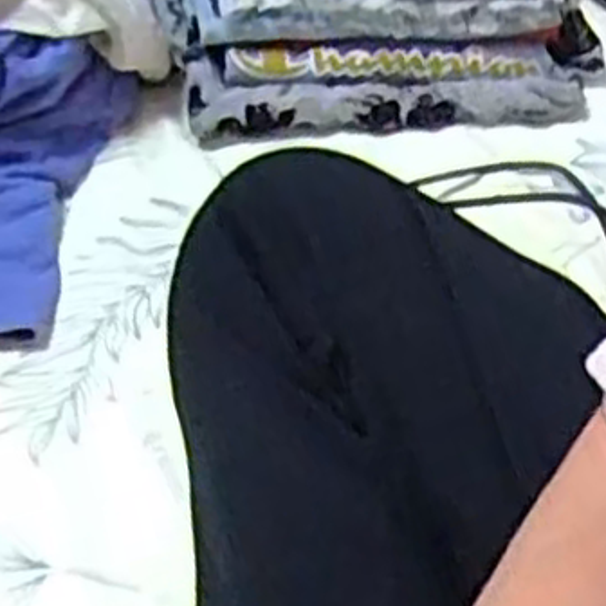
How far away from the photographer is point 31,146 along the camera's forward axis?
0.70 m

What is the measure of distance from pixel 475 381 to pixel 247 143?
1.039 ft

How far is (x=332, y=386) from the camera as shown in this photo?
1.538 feet

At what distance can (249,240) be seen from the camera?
48.1 cm

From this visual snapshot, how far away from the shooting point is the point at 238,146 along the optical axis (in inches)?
29.07

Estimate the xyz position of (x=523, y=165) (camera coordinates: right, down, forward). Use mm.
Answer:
(138, -86, 723)

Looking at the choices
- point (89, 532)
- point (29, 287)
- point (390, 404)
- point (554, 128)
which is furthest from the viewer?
point (554, 128)

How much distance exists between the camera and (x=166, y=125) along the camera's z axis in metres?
0.76

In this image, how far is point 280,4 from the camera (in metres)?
0.73

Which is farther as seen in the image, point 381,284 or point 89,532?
point 89,532

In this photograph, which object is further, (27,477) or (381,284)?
(27,477)

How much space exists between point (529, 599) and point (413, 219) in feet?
0.64

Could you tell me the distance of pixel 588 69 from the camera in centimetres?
78.2

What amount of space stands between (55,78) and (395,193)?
266mm

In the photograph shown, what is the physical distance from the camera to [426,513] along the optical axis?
45.7 cm

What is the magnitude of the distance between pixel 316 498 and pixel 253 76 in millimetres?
358

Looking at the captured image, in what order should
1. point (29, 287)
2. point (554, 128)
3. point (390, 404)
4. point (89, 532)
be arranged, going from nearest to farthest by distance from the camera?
1. point (390, 404)
2. point (89, 532)
3. point (29, 287)
4. point (554, 128)

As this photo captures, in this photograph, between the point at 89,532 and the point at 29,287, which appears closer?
the point at 89,532

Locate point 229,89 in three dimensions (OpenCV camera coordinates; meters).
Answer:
(-0.046, -0.134, 0.739)

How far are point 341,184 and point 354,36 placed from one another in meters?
0.26

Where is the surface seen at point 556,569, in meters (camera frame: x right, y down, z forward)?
(0.078, 0.081, 0.363)

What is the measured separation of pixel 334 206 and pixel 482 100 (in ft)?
0.95

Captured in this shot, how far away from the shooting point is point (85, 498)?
1.879 ft
